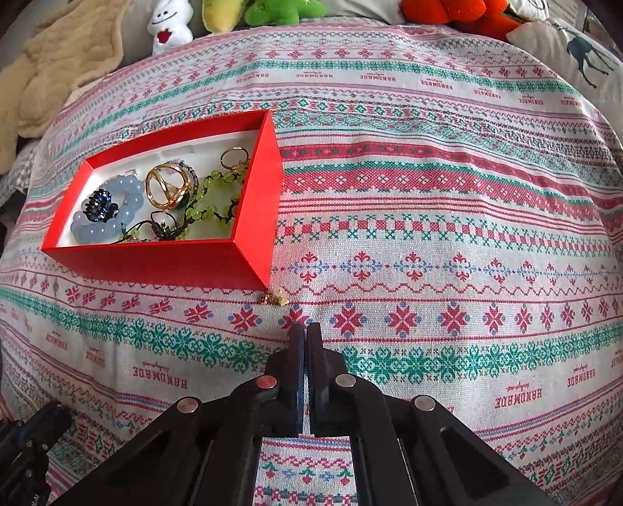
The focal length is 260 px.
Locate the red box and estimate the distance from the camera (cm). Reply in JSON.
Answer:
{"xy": [248, 219], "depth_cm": 11.1}

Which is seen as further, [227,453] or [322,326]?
[322,326]

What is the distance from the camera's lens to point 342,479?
0.089m

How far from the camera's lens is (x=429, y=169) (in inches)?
6.58

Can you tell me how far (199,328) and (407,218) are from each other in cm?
13.8

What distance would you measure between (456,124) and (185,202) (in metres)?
0.247

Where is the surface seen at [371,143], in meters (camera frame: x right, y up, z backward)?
(0.046, 0.085, -0.181)

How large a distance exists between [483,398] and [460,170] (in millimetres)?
157

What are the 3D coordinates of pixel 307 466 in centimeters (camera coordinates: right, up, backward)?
(-0.1, -10.6, -9.4)

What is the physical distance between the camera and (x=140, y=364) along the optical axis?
0.121 m

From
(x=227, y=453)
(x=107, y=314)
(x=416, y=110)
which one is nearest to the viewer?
(x=227, y=453)

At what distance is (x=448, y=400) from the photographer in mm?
101

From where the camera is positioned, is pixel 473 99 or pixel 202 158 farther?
pixel 473 99

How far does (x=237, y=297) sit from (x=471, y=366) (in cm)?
13.8

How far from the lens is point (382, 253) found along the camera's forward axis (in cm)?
14.6

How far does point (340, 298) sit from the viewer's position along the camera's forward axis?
0.134 metres

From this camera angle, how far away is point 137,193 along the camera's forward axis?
138mm

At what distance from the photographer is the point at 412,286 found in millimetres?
132
